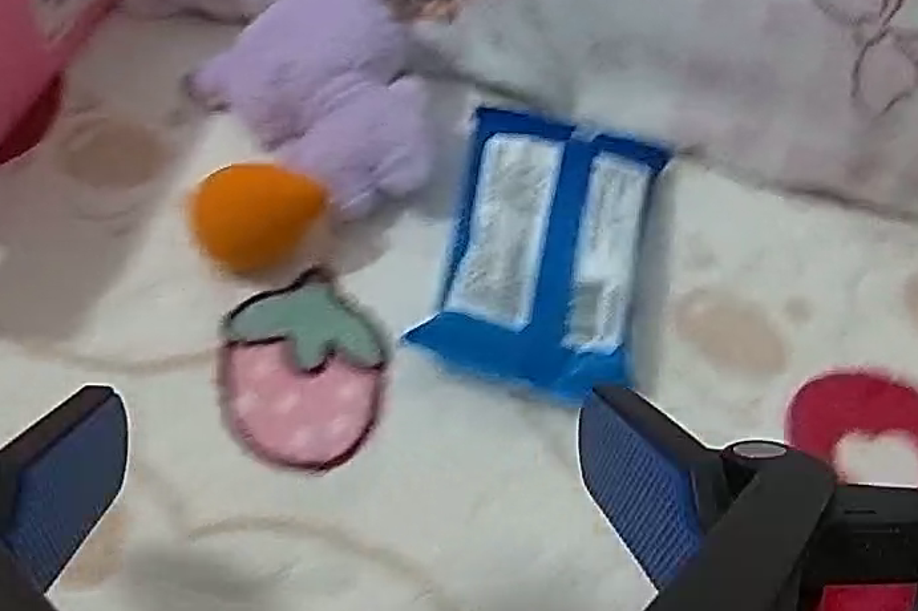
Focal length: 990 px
In standard image coordinates, where y grows downward, which of the orange teardrop sponge or the purple plush has the smaller y value? -> The purple plush.
In the camera image, the purple plush is present on which side of the blue wrapper pack: right or left? -> Left.
If this photo were flipped upside down, would the orange teardrop sponge appear below the purple plush? -> No.
With x increasing rightward in the image, would sorting the list [the blue wrapper pack, the orange teardrop sponge] by ascending x leave it unchanged? -> No.
